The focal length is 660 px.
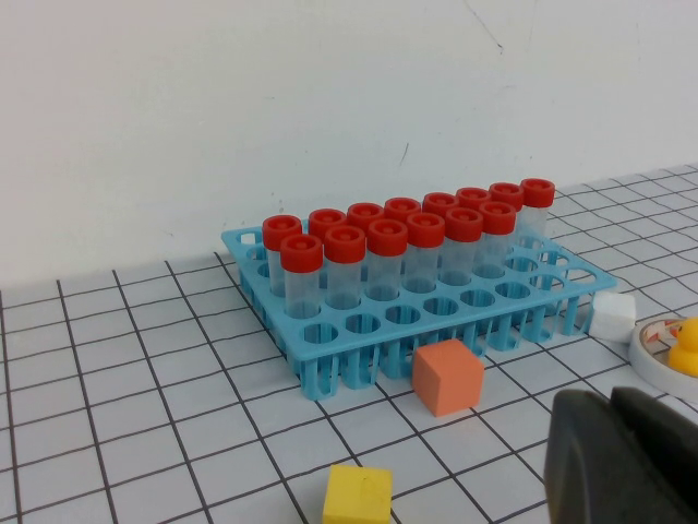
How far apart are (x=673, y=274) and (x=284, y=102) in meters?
0.414

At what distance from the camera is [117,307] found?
540 millimetres

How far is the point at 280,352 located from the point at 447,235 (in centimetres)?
15.1

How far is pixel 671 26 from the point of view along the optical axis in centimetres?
80.4

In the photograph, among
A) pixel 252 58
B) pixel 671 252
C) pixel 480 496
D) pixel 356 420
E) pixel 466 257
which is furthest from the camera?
pixel 671 252

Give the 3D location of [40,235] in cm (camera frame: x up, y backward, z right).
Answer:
(2.7, -55.3, -25.7)

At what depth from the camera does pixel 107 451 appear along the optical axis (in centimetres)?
39.8

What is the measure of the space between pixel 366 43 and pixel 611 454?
1.896ft

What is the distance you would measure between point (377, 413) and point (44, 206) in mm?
321

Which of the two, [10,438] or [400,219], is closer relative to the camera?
[10,438]

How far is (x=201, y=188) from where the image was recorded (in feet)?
1.979

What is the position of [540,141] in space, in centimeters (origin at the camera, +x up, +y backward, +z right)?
(15.0, -78.7, 22.3)

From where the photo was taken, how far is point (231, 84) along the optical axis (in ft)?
1.881

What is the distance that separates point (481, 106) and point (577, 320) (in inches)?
10.79

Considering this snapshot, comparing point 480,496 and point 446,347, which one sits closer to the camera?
point 480,496

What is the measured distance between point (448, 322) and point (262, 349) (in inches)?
5.59

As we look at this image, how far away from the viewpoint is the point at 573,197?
2.747 feet

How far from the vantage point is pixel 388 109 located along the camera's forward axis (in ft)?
2.171

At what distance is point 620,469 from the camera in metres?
0.085

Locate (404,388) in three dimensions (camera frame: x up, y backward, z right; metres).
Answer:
(-0.085, -0.469, 0.037)

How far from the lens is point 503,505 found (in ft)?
1.247

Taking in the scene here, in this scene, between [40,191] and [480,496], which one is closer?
[480,496]

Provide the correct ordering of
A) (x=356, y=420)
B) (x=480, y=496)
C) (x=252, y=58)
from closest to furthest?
(x=480, y=496)
(x=356, y=420)
(x=252, y=58)
